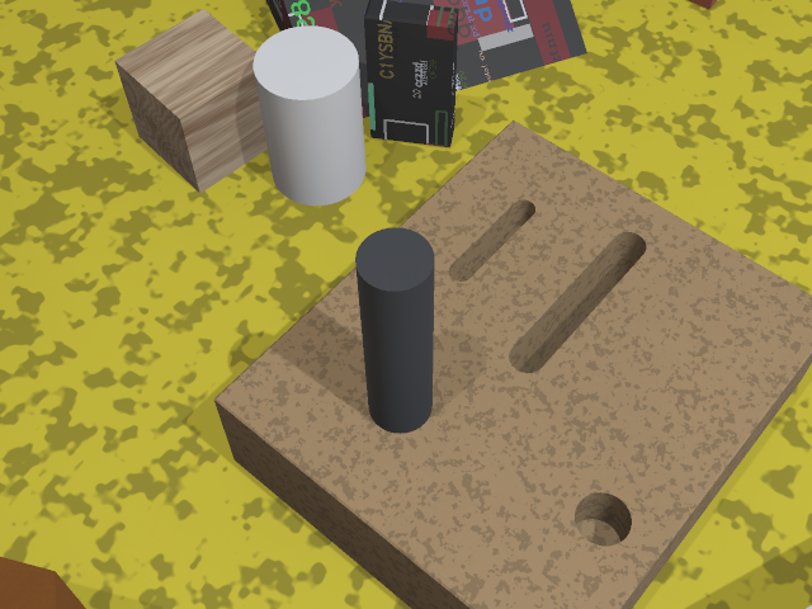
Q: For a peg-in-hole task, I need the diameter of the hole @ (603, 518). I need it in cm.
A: roughly 1.3 centimeters
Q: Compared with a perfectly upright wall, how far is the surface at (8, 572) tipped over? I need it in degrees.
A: roughly 32 degrees
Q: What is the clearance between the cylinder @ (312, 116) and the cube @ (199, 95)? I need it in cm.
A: roughly 0.3 centimeters
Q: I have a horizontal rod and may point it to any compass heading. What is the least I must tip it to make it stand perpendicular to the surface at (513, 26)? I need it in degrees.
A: roughly 58 degrees
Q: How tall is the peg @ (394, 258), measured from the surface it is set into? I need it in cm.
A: roughly 6.1 centimeters
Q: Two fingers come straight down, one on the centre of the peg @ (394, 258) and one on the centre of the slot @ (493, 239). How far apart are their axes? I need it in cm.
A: roughly 5.7 centimeters
